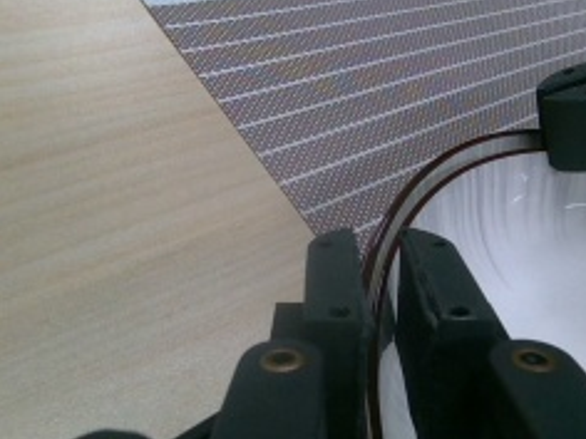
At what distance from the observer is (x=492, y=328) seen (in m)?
0.071

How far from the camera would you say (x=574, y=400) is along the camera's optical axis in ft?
0.190

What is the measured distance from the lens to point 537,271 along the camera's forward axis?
0.173m

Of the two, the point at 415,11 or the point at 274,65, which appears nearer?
the point at 274,65

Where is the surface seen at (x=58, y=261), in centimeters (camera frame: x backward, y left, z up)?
(-14.2, 6.0, -1.1)

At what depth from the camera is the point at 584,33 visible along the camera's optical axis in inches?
12.03

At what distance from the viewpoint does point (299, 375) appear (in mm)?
66

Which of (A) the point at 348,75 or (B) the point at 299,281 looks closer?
(B) the point at 299,281

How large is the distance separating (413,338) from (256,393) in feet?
0.094

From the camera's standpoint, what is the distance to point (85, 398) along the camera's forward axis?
12.5 centimetres

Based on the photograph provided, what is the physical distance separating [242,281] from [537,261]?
0.319ft

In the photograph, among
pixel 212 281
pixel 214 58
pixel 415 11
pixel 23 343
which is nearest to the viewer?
pixel 23 343

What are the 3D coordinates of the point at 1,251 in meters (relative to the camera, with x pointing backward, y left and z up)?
(-0.139, 0.073, -0.008)

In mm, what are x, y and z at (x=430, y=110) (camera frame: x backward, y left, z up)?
(-222, -57, 45)

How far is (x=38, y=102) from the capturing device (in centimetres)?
16.8

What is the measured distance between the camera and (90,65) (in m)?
0.182

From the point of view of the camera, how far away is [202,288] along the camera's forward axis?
0.149 m

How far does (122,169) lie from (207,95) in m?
0.044

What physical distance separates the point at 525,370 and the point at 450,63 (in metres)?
0.208

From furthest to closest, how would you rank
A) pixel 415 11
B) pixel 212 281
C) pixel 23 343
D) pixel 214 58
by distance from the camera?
pixel 415 11 > pixel 214 58 > pixel 212 281 > pixel 23 343

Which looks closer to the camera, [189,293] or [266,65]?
[189,293]

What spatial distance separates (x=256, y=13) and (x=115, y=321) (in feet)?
0.468

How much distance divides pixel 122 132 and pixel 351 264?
10.6cm
